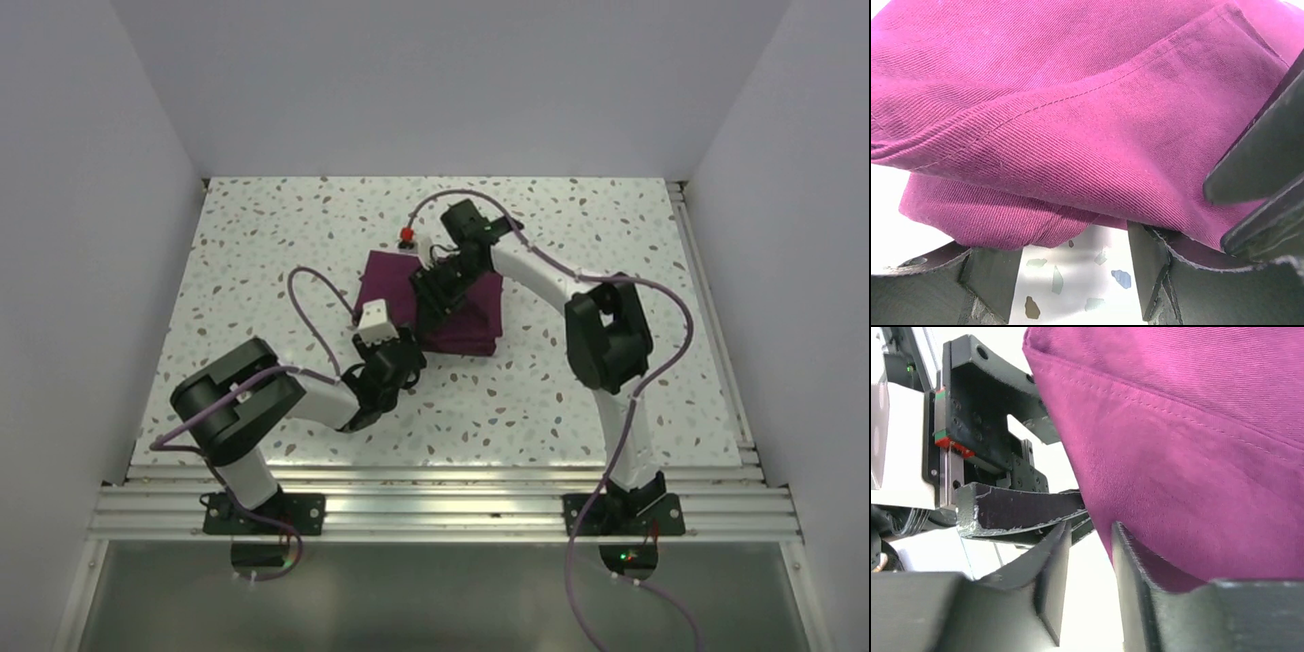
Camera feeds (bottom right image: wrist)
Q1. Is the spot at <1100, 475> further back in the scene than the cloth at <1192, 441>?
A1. Yes

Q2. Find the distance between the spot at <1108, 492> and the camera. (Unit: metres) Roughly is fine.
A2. Somewhere near 0.14 metres.

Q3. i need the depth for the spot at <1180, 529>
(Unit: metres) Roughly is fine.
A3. 0.13 metres.

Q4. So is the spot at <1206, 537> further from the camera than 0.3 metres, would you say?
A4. No

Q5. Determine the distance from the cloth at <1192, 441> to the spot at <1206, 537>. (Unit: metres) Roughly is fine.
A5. Roughly 0.05 metres.

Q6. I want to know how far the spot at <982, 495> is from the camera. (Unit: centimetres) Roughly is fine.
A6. Roughly 12 centimetres.

